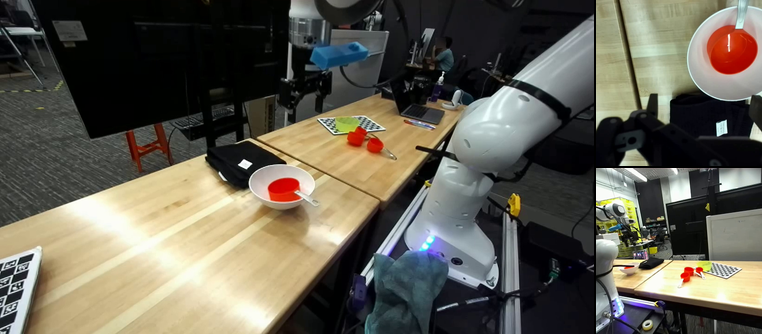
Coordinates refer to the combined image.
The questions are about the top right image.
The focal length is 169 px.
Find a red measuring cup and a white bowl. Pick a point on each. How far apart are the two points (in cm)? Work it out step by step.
Red measuring cup: pixel (740, 55), depth ≈ 36.7 cm
White bowl: pixel (733, 87), depth ≈ 36.6 cm
Offset in the image plane ≈ 7.1 cm
Depth offset = 36.7 − 36.6 = 0.1 cm
Distance = √(offset in the image plane² + depth offset²) = √(7.1² + 0.1²) = 7.1 cm
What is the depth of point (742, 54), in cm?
36.4
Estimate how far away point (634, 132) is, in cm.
11.1
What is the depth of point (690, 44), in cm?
31.6
